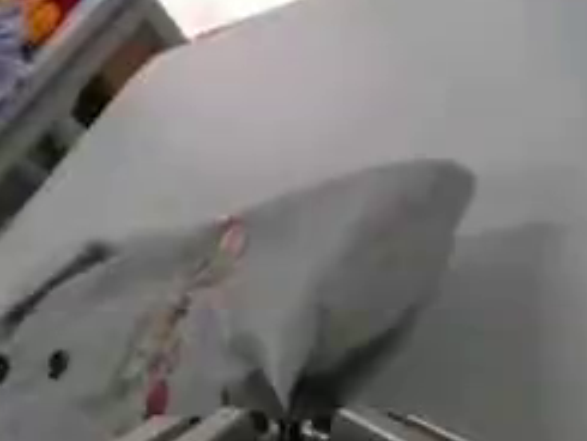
Question: Quick one: depth of the spot at pixel (346, 89) (meters)?
Answer: About 0.44 m

Question: How much distance lies between the spot at pixel (499, 137) and the spot at pixel (202, 17), point to point (meters)?
Answer: About 2.66 m

Question: How much greater is the camera distance to the spot at pixel (276, 58) than to the spot at pixel (561, 200) (meters)?
Answer: About 0.27 m

Question: Depth reading at the spot at pixel (499, 137) (meters)?
Answer: About 0.32 m

Question: the spot at pixel (509, 269) vs the spot at pixel (202, 17), which is further away
Answer: The spot at pixel (202, 17)

Question: The spot at pixel (487, 176) — depth (meters)?
Answer: About 0.31 m

Question: How far is it from the spot at pixel (509, 269) over to the spot at pixel (561, 200) (meters)?
Answer: About 0.03 m

Question: I want to know how far the spot at pixel (276, 58) is from the spot at pixel (346, 89). Give it in meters.
Answer: About 0.12 m

